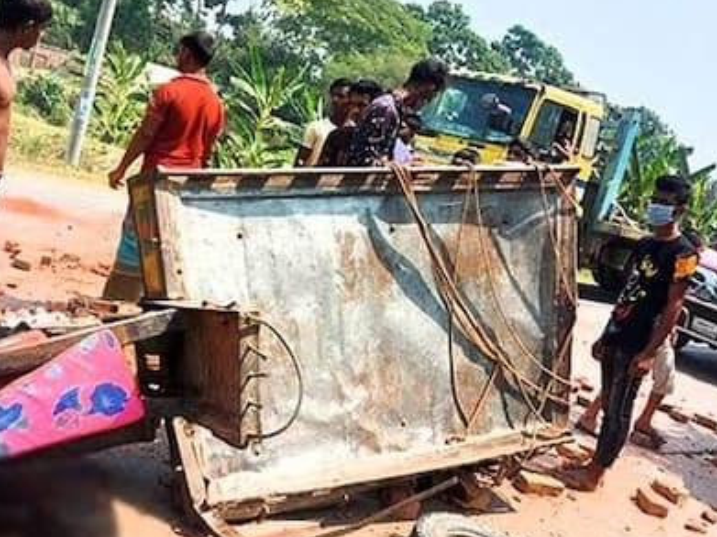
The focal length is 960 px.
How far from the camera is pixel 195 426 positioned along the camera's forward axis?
379 centimetres

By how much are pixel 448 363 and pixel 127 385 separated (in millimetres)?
1752

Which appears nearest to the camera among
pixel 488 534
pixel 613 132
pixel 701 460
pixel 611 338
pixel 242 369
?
pixel 242 369

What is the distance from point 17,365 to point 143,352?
60 centimetres

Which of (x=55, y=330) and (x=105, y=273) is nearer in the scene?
(x=55, y=330)

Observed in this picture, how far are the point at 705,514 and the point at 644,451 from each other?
3.18 feet

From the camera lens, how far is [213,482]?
377cm

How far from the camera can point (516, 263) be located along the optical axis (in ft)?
16.3

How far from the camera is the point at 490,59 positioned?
72.1m

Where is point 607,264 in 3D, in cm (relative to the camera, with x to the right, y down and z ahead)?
(349, -5, 1347)

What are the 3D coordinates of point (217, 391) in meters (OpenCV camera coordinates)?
(-0.53, 0.46, 3.61)

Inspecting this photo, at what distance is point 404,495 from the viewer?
14.8 ft

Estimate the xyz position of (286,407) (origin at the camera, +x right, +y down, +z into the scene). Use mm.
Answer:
(-297, 580, 4005)

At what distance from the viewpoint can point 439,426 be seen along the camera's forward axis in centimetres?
458

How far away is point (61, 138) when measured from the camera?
15.5 m

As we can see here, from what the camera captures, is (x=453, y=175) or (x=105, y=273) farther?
(x=105, y=273)

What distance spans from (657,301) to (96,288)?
392 centimetres

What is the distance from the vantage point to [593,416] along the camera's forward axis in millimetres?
6452

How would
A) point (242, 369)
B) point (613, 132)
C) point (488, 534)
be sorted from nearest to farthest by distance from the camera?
point (242, 369)
point (488, 534)
point (613, 132)

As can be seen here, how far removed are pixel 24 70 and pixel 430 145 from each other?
19.7m

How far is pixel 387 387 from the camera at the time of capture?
14.4 ft

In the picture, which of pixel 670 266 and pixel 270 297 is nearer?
pixel 270 297

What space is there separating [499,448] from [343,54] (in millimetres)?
41842
